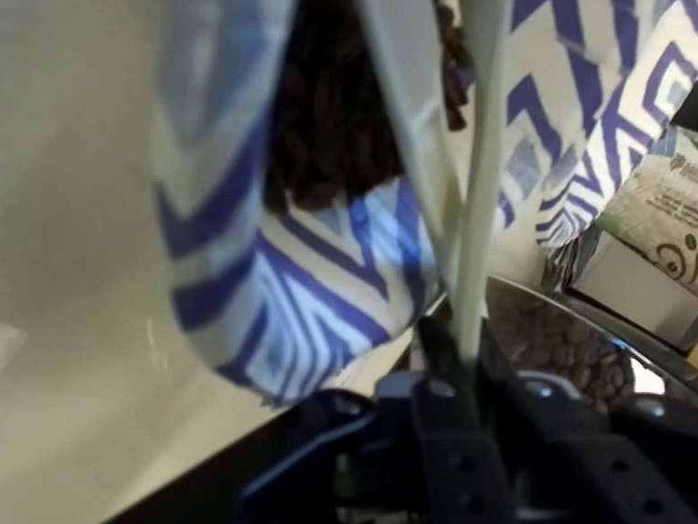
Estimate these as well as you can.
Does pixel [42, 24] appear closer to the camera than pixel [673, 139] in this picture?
Yes.
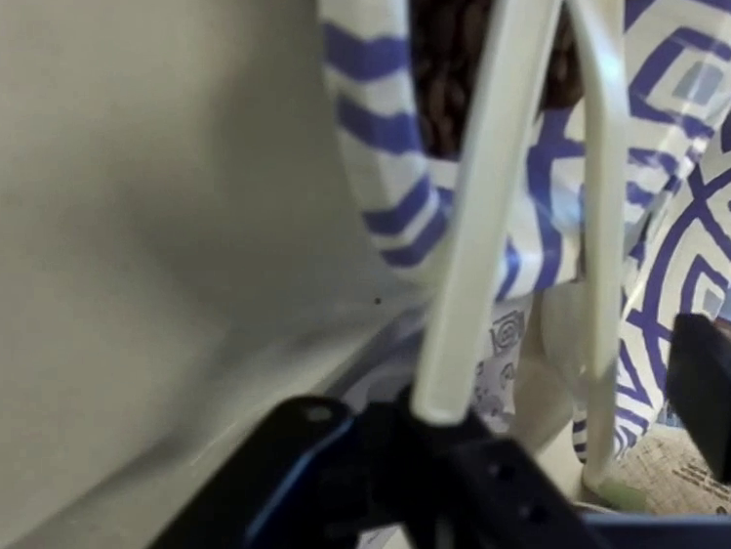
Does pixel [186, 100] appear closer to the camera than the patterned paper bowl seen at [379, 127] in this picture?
No.
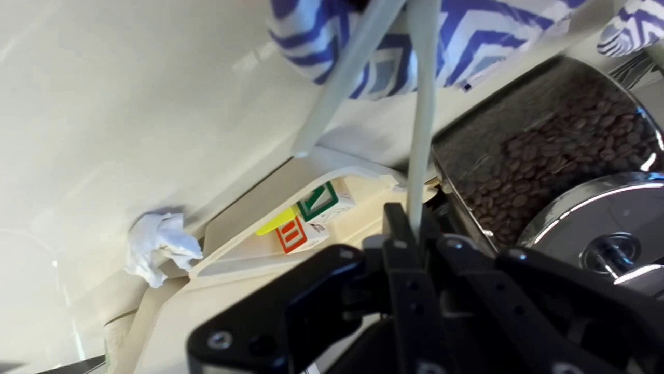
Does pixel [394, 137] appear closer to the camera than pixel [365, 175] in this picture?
No.
